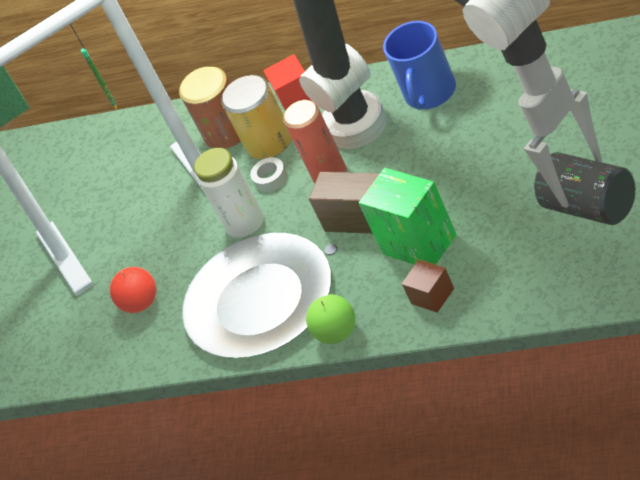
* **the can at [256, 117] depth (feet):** 10
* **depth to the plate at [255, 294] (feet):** 9
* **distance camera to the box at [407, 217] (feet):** 9
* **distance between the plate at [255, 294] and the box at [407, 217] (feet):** 1
